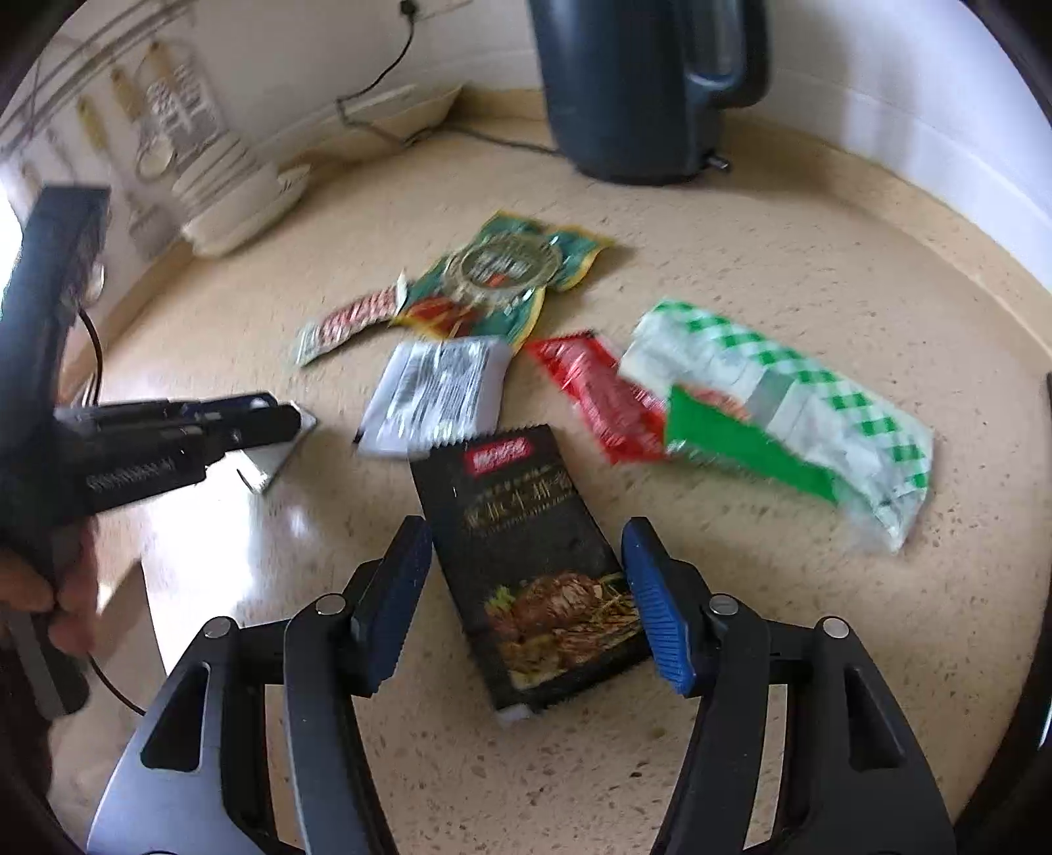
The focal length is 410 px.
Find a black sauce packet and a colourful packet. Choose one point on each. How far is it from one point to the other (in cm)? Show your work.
Black sauce packet: pixel (542, 598), depth ~ 10.7 cm
Colourful packet: pixel (622, 414), depth ~ 14.6 cm
Offset across the image ~ 6.1 cm
Depth offset = 14.6 - 10.7 = 3.9 cm
Distance = sqrt(offset across the image**2 + depth offset**2) = sqrt(6.1**2 + 3.9**2) = 7.2 cm
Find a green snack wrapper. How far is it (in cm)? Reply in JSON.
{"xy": [750, 402], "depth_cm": 12.8}
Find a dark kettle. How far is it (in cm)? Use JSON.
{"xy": [615, 125], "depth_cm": 22.0}
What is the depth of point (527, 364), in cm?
17.9
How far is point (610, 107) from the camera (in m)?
0.210
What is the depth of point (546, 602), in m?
0.106
